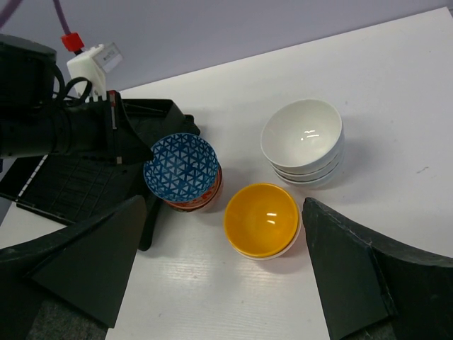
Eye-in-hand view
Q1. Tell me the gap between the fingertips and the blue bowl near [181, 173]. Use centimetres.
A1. 29.7cm.

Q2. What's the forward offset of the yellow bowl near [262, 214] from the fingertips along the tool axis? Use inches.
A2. 5.8in.

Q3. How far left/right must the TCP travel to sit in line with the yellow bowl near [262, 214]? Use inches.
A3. Right: 2.1in.

